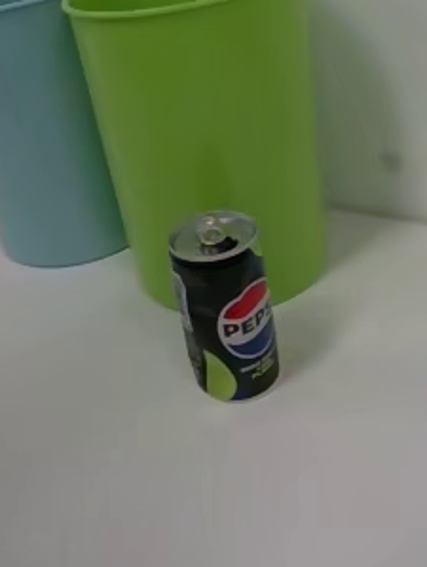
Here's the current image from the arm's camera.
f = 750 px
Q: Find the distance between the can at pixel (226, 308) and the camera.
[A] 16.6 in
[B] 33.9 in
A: A
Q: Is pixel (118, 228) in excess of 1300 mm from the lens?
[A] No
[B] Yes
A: A
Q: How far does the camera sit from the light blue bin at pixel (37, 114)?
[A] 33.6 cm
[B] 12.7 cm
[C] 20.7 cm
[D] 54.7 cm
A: D
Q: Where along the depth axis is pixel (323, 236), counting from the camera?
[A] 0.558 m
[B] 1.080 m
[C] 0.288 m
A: A
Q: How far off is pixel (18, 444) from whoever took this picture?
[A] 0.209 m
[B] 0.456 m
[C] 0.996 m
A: B
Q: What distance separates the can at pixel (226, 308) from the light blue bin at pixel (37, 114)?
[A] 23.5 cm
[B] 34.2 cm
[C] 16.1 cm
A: A
